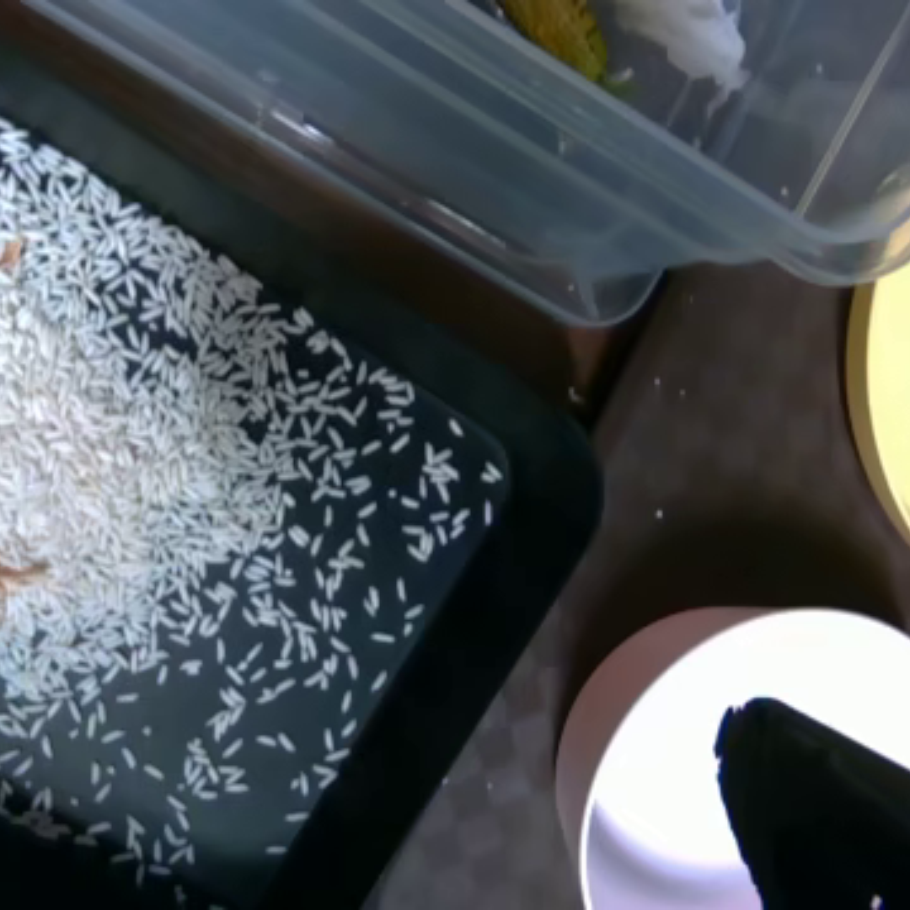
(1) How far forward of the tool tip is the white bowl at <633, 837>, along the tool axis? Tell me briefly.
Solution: About 0.109 m.
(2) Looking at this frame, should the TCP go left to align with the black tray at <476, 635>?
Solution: no
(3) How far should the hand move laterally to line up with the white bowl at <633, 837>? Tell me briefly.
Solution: Maybe 0.090 m right.
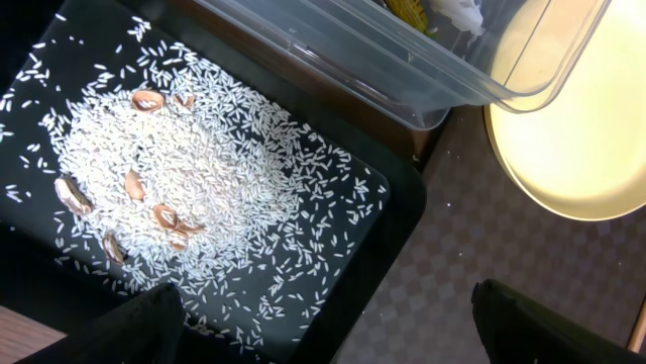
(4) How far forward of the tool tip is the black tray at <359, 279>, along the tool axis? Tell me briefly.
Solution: About 0.110 m.
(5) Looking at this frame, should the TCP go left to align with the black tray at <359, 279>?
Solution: no
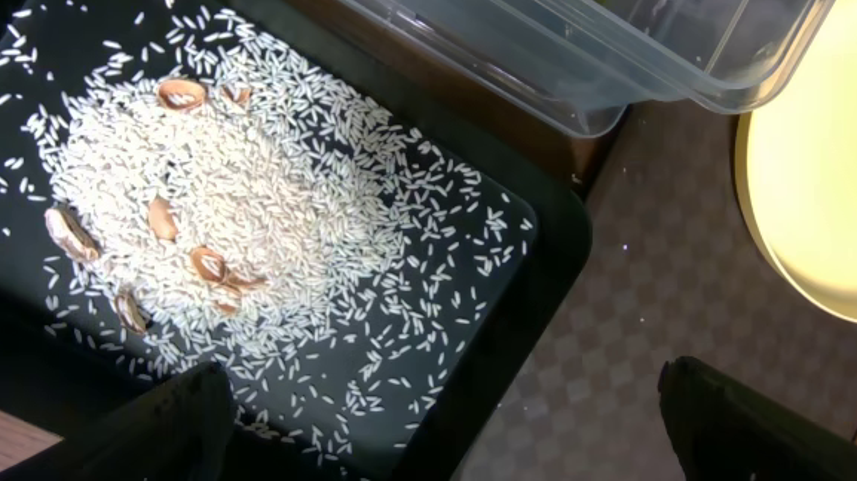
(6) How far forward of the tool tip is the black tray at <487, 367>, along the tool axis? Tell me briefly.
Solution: About 0.108 m.
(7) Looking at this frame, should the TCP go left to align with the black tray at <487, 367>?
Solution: no
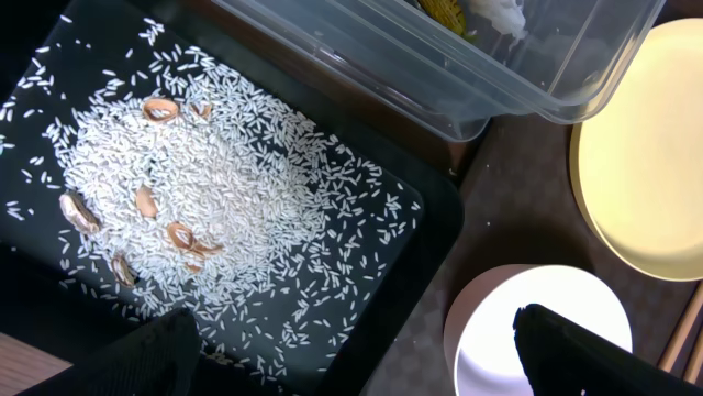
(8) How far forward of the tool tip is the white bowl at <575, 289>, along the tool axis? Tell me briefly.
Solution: About 0.113 m.
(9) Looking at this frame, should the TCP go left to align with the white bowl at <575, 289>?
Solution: no
